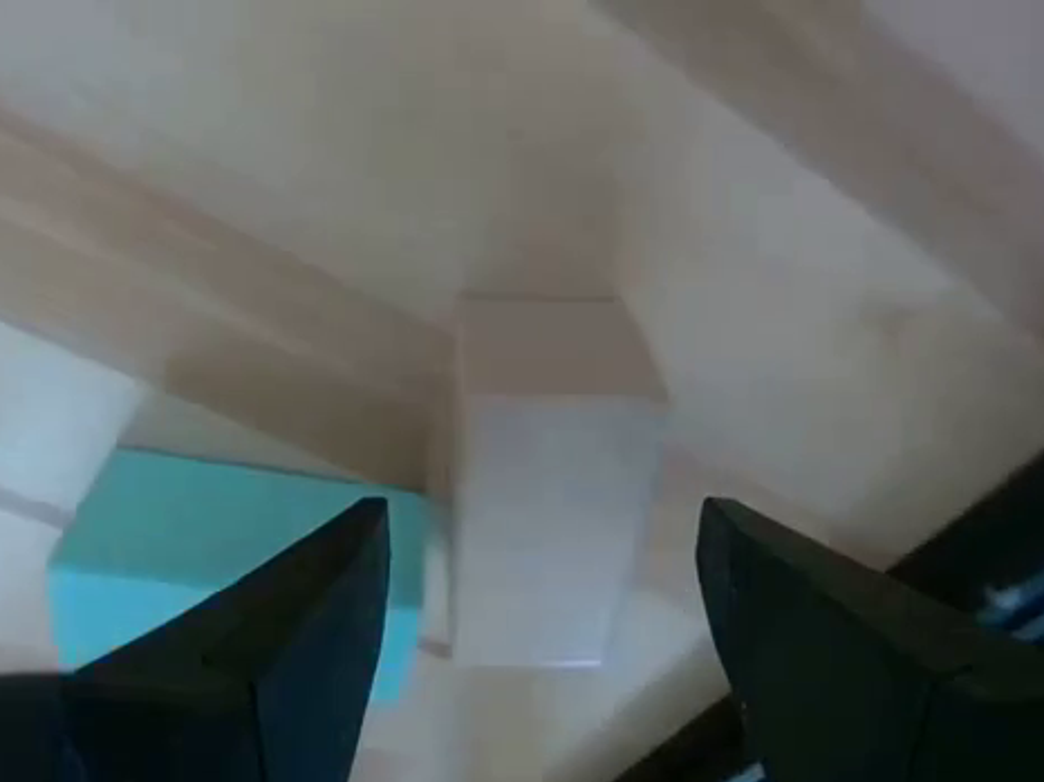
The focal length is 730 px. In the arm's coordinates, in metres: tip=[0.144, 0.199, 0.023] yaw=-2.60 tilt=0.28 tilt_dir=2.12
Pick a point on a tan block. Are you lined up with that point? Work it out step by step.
Tan block: at (550, 516)
Going straight down, the gripper lands at: (548, 532)
Offset right in the image ~ -0.002 m
Offset up in the image ~ 0.009 m
Image right, in the arm's axes = (cos(yaw), sin(yaw)) = (cos(-2.60), sin(-2.60)) = (-0.857, -0.516)
Image up, in the arm's axes = (-sin(yaw), cos(yaw)) = (0.516, -0.857)
Move = offset right * image right + offset up * image up = -0.002 * (-0.857, -0.516) + 0.009 * (0.516, -0.857) = (0.006, -0.007) m
New position = tip + move = (0.144, 0.199) + (0.006, -0.007) = (0.150, 0.192) m
Length of the move = sqrt(0.006**2 + (-0.007)**2) = 0.009 m
Lined up (within 0.02 m)? 0.009 < 0.02, so yes
